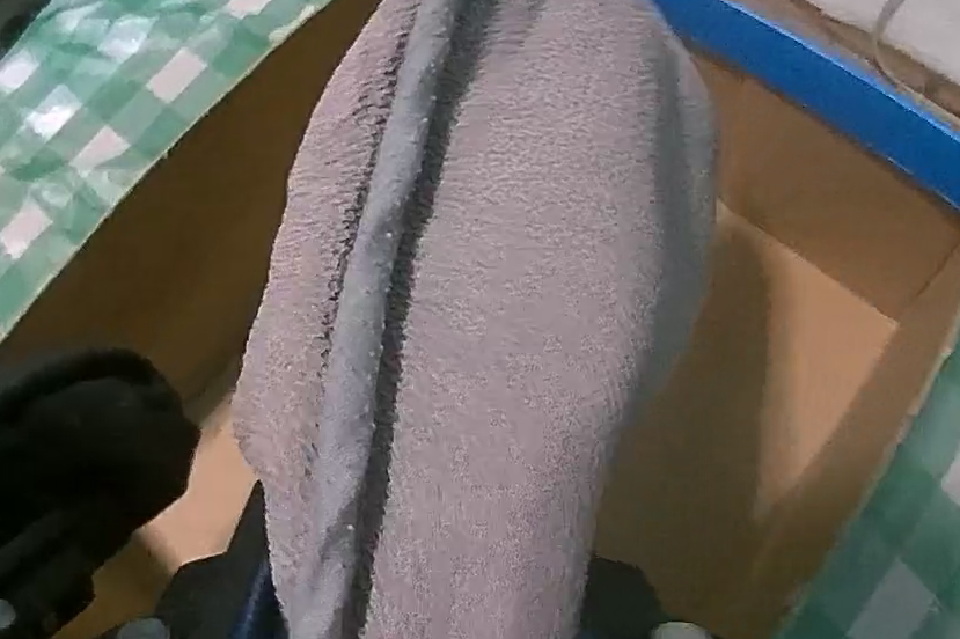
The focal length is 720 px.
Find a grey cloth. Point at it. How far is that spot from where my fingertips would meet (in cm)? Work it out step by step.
Where the fingertips would meet: pixel (407, 522), depth ≈ 12.9 cm
Grey cloth: pixel (499, 214), depth ≈ 8.8 cm
Ahead = object depth - fingertip depth = 8.8 - 12.9 = -4.1 cm
Right of the fingertips ≈ 1.1 cm
Down from the fingertips ≈ -5.0 cm
Distance = √(ahead² + right² + down²) = √((-4.1)² + 1.1² + (-5.0)²) = 6.6 cm
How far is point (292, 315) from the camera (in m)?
0.089
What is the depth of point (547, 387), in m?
0.085
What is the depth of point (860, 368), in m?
0.241
